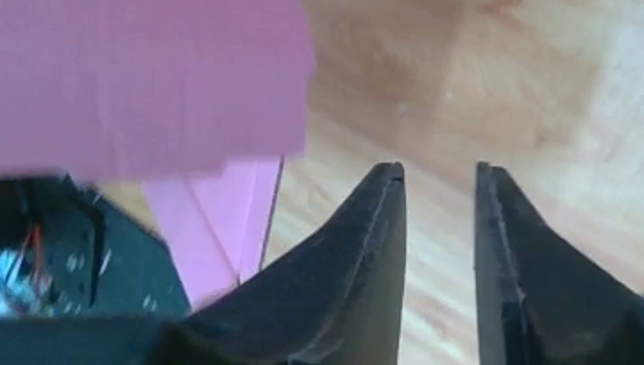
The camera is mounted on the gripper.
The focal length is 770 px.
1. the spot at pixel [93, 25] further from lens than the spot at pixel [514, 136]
No.
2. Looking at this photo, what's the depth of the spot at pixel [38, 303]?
60.5 cm.
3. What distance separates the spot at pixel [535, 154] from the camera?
28.7 cm.
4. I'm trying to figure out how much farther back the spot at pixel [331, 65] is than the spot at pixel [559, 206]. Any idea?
6.8 cm.
